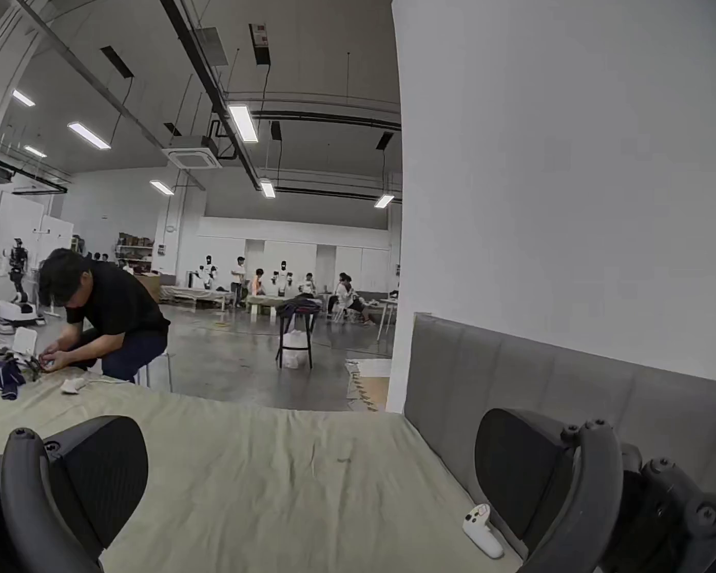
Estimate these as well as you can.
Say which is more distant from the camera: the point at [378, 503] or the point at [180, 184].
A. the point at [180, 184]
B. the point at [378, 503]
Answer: A. the point at [180, 184]
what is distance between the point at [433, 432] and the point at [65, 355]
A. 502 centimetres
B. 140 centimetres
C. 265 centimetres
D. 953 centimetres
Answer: B. 140 centimetres
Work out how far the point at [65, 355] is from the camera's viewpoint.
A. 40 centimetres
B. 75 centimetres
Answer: B. 75 centimetres
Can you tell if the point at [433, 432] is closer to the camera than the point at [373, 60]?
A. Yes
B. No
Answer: A. Yes
